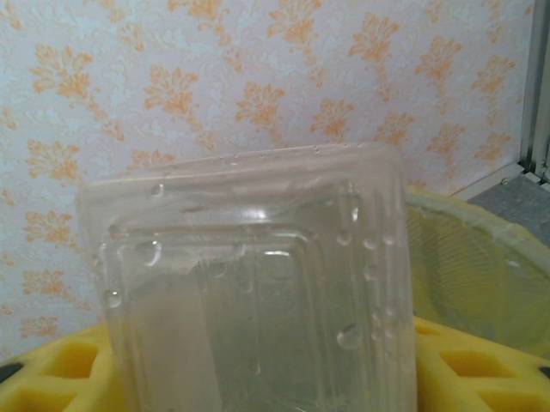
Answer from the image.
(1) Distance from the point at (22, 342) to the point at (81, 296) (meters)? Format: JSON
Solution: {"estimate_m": 0.124}
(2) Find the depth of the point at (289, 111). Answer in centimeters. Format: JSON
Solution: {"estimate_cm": 38.8}
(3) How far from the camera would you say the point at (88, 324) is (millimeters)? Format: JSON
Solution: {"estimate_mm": 505}
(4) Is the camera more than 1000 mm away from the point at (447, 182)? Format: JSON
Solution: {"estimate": false}
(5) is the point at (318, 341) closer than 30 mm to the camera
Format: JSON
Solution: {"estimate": false}
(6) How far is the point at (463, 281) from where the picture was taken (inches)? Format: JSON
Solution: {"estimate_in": 8.8}
